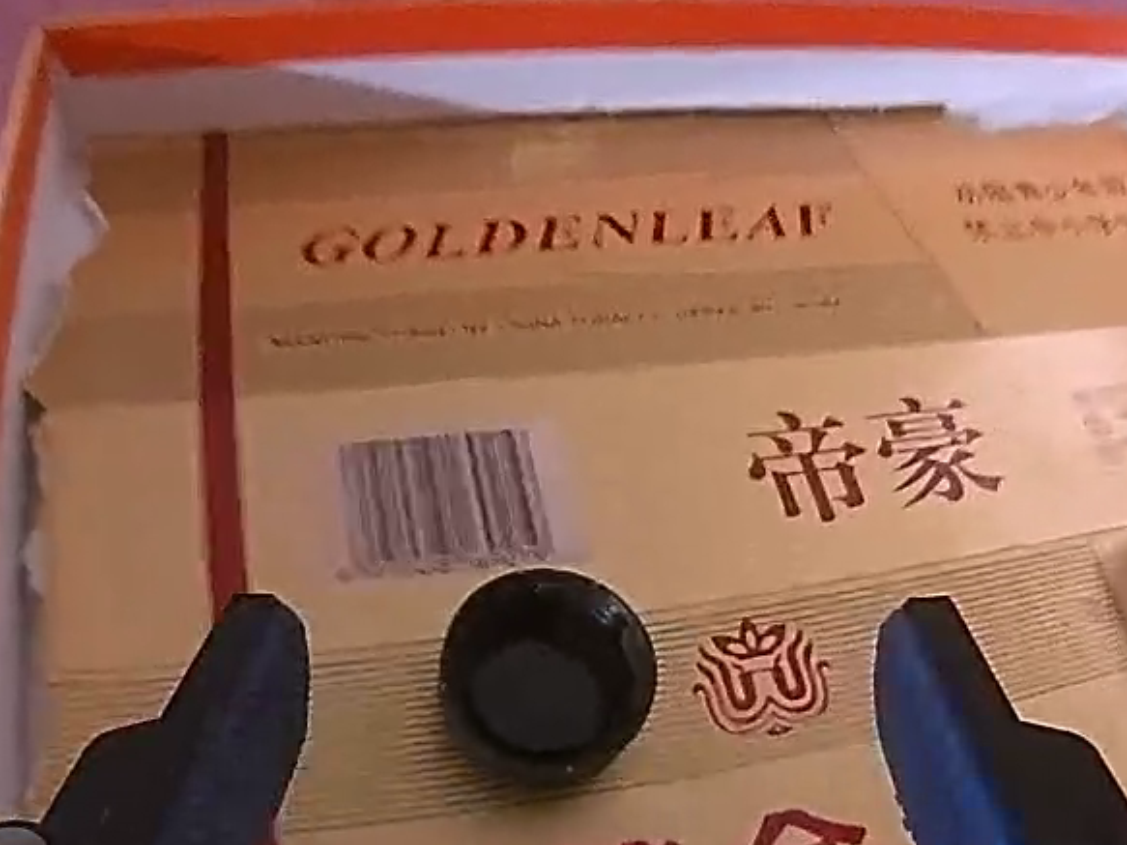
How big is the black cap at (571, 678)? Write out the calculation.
Physical size ~ 3.0 cm
Edge pixels: (439, 678), (656, 678)
Apparent size = 656 - 439 = 217 px
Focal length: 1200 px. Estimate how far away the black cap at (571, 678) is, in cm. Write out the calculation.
Distance from the camera = focal length * physical size / apparent size = 1200 * 3.0 / 217 = 16.6 cm
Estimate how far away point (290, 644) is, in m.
0.112
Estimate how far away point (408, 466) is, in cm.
19.1
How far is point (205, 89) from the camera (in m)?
0.247
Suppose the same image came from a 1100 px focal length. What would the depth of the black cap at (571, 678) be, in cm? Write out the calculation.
Distance from the camera = focal length * physical size / apparent size = 1100 * 3.0 / 217 = 15.2 cm
